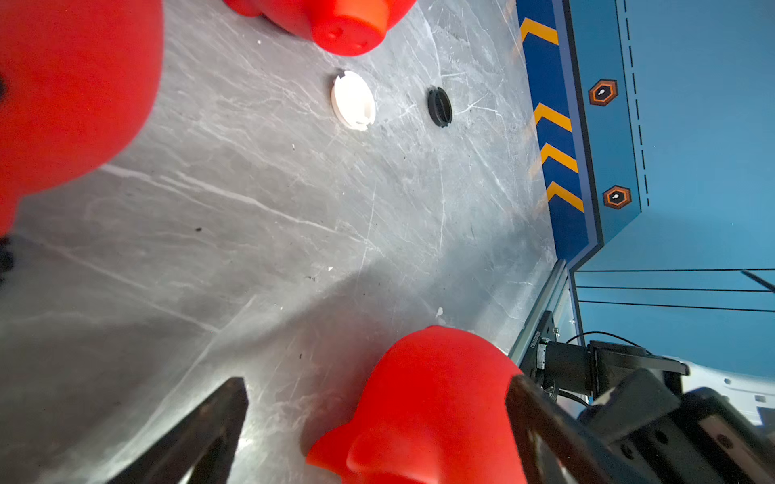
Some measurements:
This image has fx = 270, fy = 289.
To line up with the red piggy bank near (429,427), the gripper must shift right.
